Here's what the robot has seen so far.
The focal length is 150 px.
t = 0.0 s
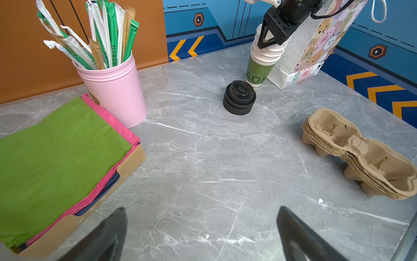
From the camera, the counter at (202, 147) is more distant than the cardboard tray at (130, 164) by 3.0 inches.
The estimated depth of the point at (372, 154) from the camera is 14.5 inches.
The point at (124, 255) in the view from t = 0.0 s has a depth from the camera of 9.8 inches.
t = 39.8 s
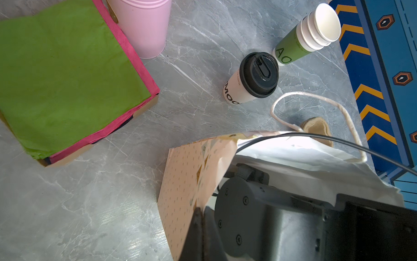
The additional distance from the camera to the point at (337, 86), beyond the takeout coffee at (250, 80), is 11.5 inches.
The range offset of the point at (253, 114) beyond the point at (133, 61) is 6.3 inches.
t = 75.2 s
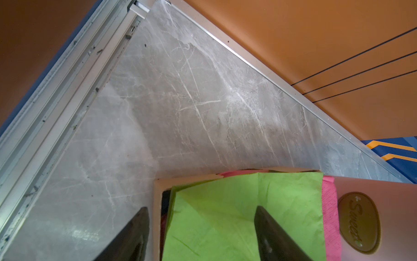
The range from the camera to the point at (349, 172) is 13.7 inches.
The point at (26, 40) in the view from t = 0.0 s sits 14.2 inches from the camera.
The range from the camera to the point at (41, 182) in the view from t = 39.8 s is 10.2 inches.
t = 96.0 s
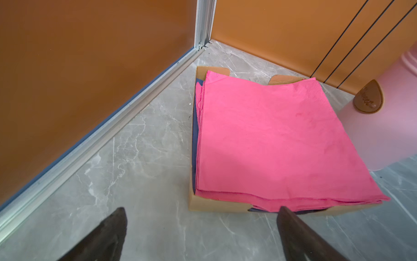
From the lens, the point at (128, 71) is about 11.5 inches away.
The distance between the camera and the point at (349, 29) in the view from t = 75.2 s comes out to 8.4 inches.
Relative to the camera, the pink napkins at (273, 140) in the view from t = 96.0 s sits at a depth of 8.6 inches.
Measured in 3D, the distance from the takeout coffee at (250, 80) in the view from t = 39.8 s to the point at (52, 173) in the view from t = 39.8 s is 15.6 inches.
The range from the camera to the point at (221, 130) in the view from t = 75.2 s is 8.6 inches.
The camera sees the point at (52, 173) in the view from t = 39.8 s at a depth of 10.4 inches.
